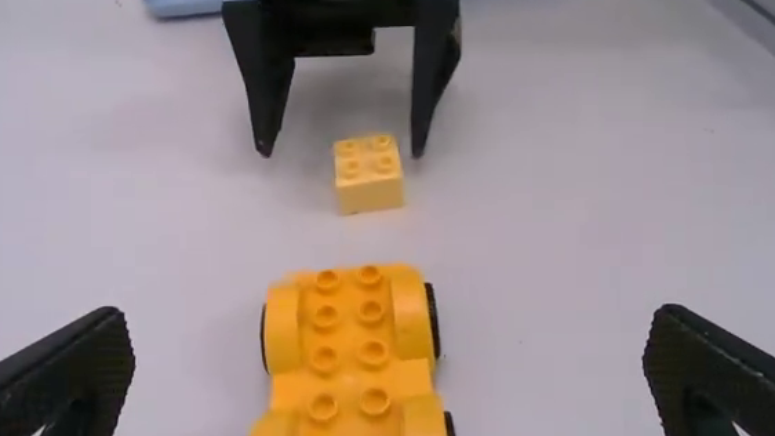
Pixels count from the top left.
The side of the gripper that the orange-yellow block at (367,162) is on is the left.
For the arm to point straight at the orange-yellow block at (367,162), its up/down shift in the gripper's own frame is 5.2 cm down.
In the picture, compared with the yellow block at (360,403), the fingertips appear higher.
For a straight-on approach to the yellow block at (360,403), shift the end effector 0.9 cm left and 6.9 cm down.
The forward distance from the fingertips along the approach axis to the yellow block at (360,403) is 3.9 cm.
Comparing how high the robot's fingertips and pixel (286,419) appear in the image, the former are higher.
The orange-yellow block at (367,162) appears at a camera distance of 26.0 cm.
